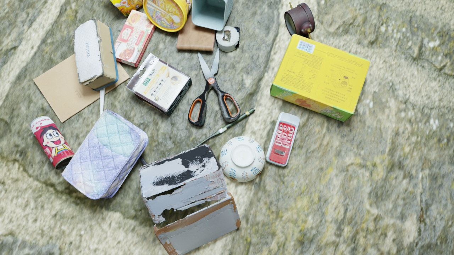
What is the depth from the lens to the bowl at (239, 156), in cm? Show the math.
Edge pixels: (219, 159), (265, 159)
True size across the line of sight ≈ 11.1 cm
Apparent size = 265 - 219 = 46 px
Focal length ≈ 330 px
Depth = focal length × true size / apparent size = 330 × 11.1 / 46 = 79.6 cm
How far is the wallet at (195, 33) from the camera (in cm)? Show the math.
Edge pixels: (178, 32), (215, 32)
True size across the line of sight ≈ 10.2 cm
Apparent size = 215 - 178 = 37 px
Depth = focal length × true size / apparent size = 330 × 10.2 / 37 = 91.0 cm
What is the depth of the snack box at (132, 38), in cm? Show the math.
Edge pixels: (144, 13), (121, 62)
True size across the line of sight ≈ 14.9 cm
Apparent size = √((144 - 121)² + (62 - 13)²) = 54 px
Depth = focal length × true size / apparent size = 330 × 14.9 / 54 = 91.1 cm
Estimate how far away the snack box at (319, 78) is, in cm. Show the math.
Edge pixels: (280, 63), (361, 92)
True size across the line of sight ≈ 21.8 cm
Apparent size = √((361 - 280)² + (92 - 63)²) = 86 px
Depth = focal length × true size / apparent size = 330 × 21.8 / 86 = 83.7 cm
